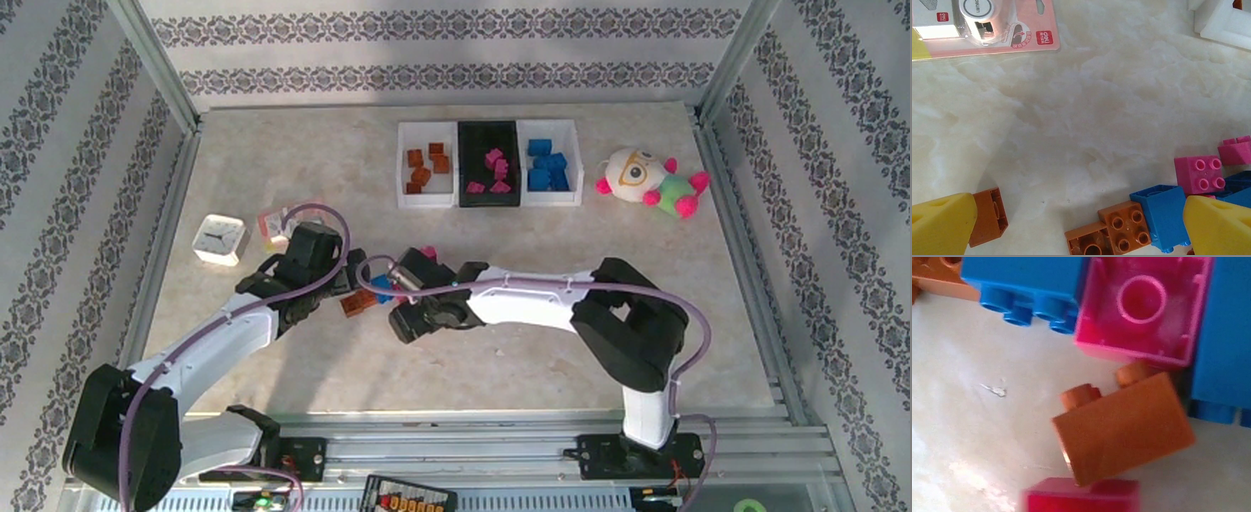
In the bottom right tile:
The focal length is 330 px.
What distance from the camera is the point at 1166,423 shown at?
3.02 inches

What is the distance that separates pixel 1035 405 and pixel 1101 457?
4.3cm

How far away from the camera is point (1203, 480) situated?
104 millimetres

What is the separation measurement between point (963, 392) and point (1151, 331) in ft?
0.233

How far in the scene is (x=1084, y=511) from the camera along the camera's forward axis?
3.64 inches

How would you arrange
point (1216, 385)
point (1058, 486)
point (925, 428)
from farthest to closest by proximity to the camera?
point (925, 428), point (1058, 486), point (1216, 385)

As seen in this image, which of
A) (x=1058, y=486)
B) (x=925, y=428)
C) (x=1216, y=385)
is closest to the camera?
(x=1216, y=385)

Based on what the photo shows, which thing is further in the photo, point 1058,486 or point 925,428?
point 925,428

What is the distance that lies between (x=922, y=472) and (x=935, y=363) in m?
0.041

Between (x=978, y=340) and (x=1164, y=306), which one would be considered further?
(x=978, y=340)

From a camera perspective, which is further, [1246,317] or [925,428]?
[925,428]

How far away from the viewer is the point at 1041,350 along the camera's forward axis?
0.116m

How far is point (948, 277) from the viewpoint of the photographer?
0.102 metres

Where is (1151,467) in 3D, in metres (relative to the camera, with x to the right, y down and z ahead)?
(0.024, 0.028, 0.107)

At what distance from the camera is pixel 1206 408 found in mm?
80

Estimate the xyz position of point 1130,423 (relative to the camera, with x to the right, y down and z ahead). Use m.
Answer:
(0.012, 0.010, 0.078)

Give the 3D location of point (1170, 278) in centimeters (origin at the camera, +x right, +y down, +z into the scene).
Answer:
(2.5, -2.9, 9.2)

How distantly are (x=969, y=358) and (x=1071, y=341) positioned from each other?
38mm

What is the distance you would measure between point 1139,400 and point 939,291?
0.269 feet

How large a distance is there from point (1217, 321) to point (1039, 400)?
2.53 inches

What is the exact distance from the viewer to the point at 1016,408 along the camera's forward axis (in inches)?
4.59

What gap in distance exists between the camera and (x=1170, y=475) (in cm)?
10.6

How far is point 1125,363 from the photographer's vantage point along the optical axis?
110mm
